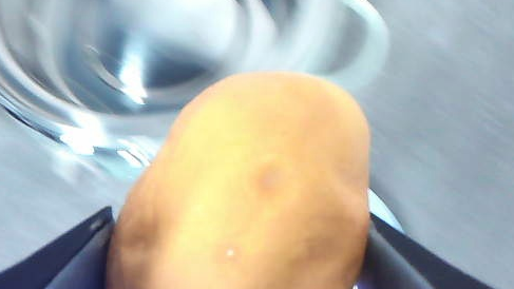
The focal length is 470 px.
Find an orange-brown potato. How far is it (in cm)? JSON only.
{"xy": [242, 231], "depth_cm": 9.0}
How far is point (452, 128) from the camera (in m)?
0.413
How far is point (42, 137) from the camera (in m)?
0.397
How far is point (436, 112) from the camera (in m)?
0.416
